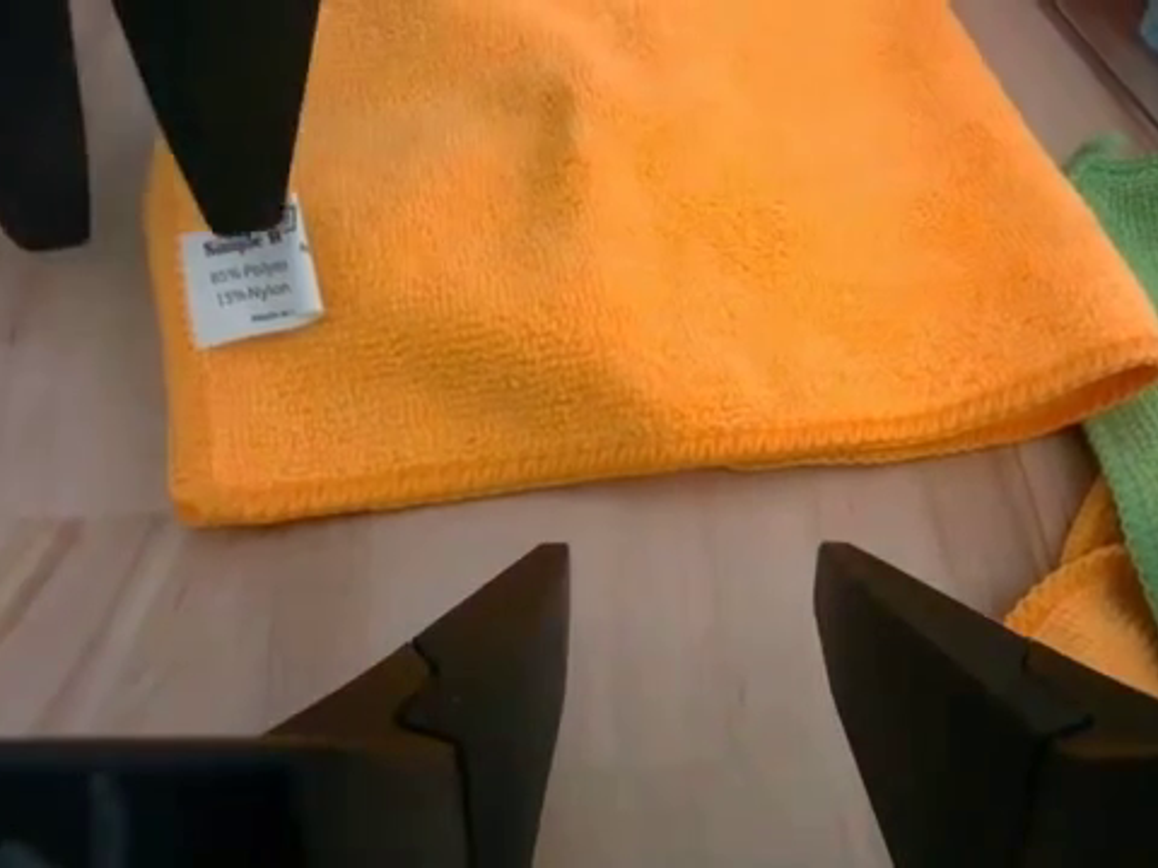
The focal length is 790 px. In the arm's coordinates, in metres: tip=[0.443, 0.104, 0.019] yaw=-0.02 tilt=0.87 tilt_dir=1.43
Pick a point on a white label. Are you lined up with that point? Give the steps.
White label: at (254, 271)
Spot straight below the gripper: (670, 625)
Gap right in the picture ≈ -0.077 m
Gap up in the picture ≈ 0.058 m
Picture right, in the arm's axes = (cos(yaw), sin(yaw)) = (cos(-0.02), sin(-0.02)) = (1.000, -0.020)
Picture up, in the arm's axes = (-sin(yaw), cos(yaw)) = (0.020, 1.000)
Move = gap right × picture right + gap up × picture up = -0.077 × (1.000, -0.020) + 0.058 × (0.020, 1.000) = (-0.076, 0.060) m
New position = tip + move = (0.443, 0.104) + (-0.076, 0.060) = (0.367, 0.164) m
Distance to move = √((-0.076)² + 0.060²) = 0.097 m
Lined up (within 0.02 m)? 0.097 ≥ 0.02, so no
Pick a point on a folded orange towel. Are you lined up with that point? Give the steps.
Folded orange towel: at (638, 242)
Spot straight below the gripper: (670, 625)
Gap right in the picture ≈ -0.006 m
Gap up in the picture ≈ 0.075 m
Picture right, in the arm's axes = (cos(yaw), sin(yaw)) = (cos(-0.02), sin(-0.02)) = (1.000, -0.020)
Picture up, in the arm's axes = (-sin(yaw), cos(yaw)) = (0.020, 1.000)
Move = gap right × picture right + gap up × picture up = -0.006 × (1.000, -0.020) + 0.075 × (0.020, 1.000) = (-0.005, 0.075) m
New position = tip + move = (0.443, 0.104) + (-0.005, 0.075) = (0.438, 0.179) m
Distance to move = √((-0.005)² + 0.075²) = 0.075 m
Lined up (within 0.02 m)? 0.075 ≥ 0.02, so no
